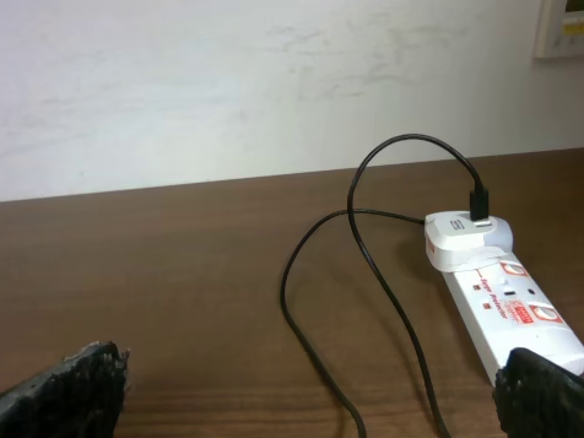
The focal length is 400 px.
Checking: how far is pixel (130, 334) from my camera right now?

360mm

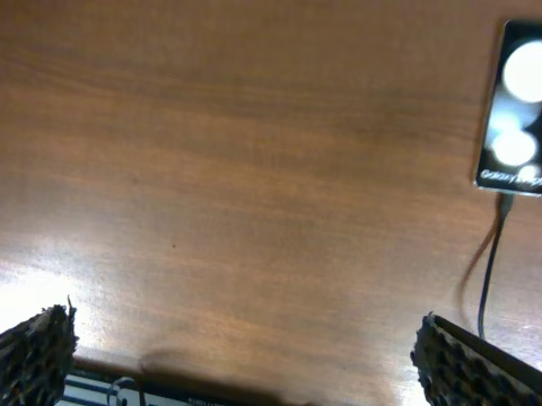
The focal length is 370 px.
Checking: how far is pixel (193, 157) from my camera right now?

396mm

